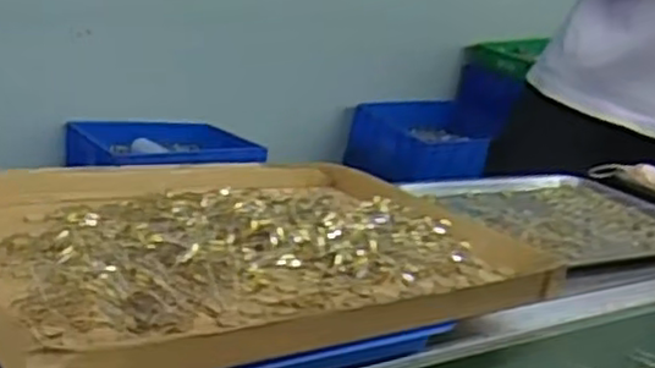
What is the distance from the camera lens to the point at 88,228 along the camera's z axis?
0.706 meters

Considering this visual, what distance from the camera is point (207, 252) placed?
64.3 centimetres

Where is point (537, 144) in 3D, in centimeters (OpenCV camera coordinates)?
(39.7, -7.0, 164.6)

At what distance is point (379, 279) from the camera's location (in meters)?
0.721

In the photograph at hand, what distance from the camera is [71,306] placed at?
0.554m

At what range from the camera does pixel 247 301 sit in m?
0.631

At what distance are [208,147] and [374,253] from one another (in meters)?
1.503

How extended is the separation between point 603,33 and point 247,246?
0.981 metres

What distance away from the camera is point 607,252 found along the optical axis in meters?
1.048

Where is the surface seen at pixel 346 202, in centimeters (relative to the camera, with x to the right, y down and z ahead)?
(1.7, 2.1, 84.5)

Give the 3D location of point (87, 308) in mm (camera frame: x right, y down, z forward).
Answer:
(-173, 90, 555)

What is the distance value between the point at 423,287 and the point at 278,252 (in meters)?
0.135

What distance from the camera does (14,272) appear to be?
1.976 feet

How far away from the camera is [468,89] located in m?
2.811

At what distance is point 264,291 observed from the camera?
64.9 cm
